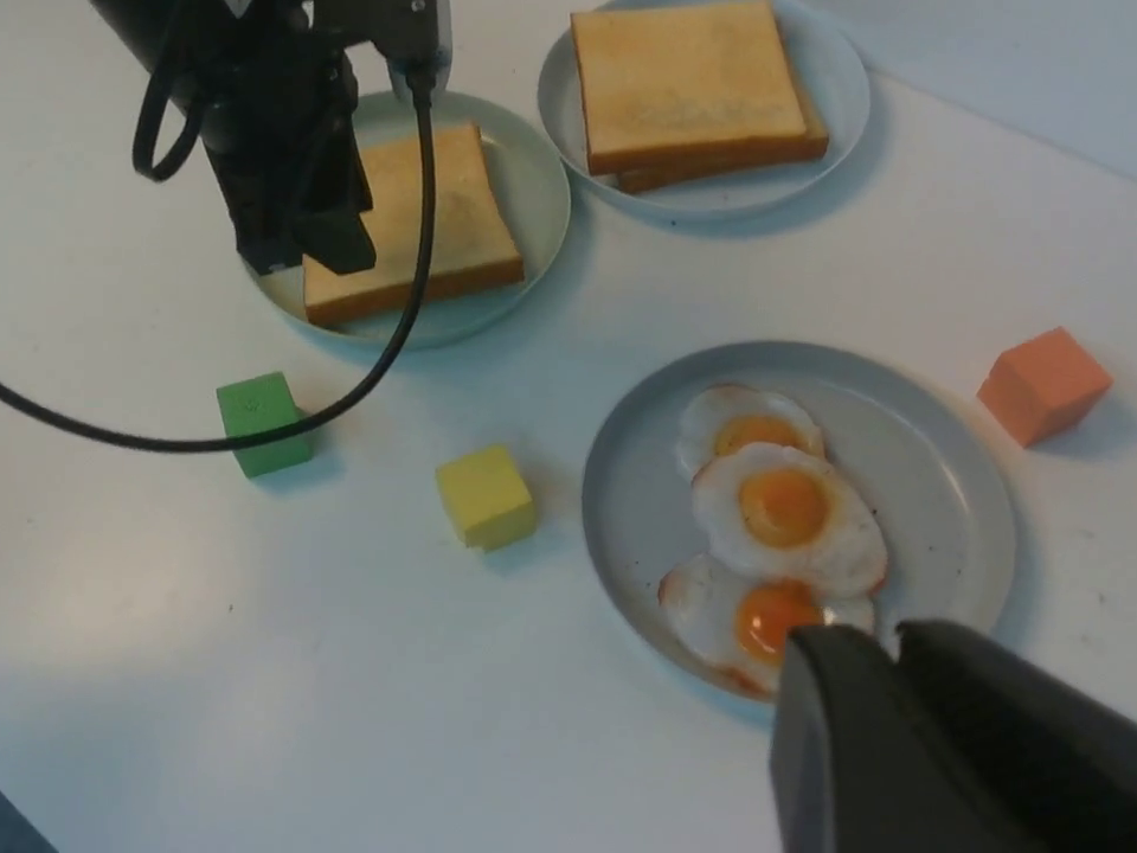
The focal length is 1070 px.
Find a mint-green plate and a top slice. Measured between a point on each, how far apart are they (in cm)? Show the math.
Mint-green plate: pixel (527, 175), depth ~ 61.3 cm
Top slice: pixel (686, 78), depth ~ 59.5 cm
Difference in the image plane ~ 9.9 cm
Depth difference = 61.3 - 59.5 = 1.8 cm
Straight-line distance = sqrt(difference in the image plane**2 + depth difference**2) = sqrt(9.9**2 + 1.8**2) = 10.1 cm
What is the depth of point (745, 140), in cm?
57.3
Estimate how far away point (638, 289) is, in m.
0.574
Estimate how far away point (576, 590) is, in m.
0.491
